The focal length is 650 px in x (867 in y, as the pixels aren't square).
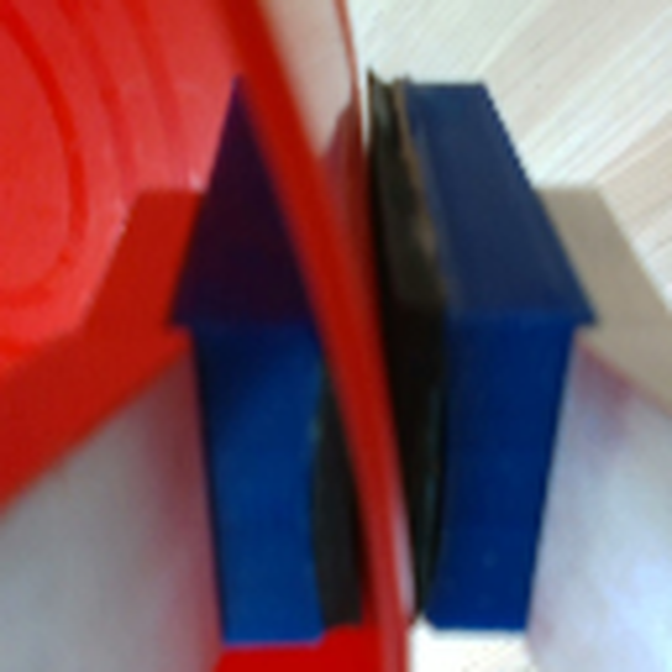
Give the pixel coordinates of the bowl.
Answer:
[118,238]

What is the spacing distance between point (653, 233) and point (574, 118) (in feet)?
0.183

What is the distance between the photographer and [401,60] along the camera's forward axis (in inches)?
11.60

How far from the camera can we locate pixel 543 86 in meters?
0.285

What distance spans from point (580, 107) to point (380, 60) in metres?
0.089

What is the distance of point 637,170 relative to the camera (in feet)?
0.952

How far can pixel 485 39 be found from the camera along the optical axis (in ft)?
0.932

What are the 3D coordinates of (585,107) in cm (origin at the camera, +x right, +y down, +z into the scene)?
(10.8, -7.4, 28.5)

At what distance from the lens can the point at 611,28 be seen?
0.272 meters

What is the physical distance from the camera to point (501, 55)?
285mm

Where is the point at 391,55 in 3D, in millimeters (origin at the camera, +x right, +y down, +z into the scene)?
(25, -95, 295)

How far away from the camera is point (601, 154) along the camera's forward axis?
290 millimetres

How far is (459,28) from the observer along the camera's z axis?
0.937 ft
